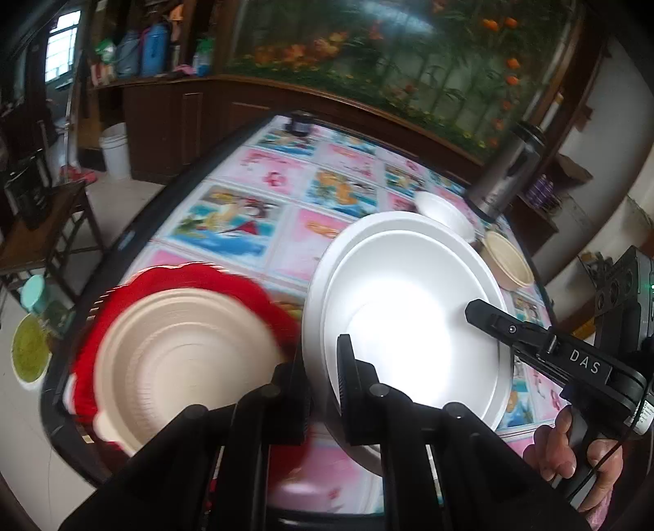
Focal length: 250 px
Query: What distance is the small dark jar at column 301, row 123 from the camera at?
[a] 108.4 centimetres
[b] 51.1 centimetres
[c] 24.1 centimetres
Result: b
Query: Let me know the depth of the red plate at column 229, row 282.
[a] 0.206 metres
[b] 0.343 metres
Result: a
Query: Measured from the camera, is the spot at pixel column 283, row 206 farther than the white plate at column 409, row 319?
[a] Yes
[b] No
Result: a
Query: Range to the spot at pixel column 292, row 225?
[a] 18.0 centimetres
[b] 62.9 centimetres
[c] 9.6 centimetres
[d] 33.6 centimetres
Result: d
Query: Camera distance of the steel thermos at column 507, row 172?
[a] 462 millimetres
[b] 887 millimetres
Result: a
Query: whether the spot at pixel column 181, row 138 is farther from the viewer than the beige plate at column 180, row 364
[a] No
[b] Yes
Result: b
